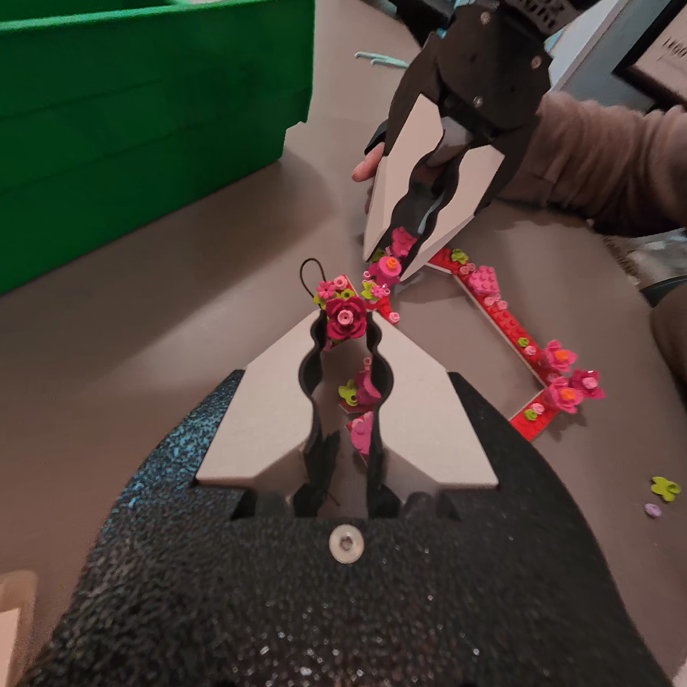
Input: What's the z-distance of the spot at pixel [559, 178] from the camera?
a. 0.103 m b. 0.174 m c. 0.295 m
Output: c. 0.295 m
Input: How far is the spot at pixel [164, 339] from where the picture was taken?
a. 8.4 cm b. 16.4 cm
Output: b. 16.4 cm
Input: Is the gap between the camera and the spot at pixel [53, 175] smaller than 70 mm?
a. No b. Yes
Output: a. No
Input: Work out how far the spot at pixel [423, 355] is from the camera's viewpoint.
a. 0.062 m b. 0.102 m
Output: b. 0.102 m
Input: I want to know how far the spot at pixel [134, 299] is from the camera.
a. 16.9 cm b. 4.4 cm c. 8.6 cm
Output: a. 16.9 cm
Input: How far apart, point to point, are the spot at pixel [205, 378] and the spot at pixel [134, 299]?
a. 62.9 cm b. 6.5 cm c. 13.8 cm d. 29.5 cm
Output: b. 6.5 cm
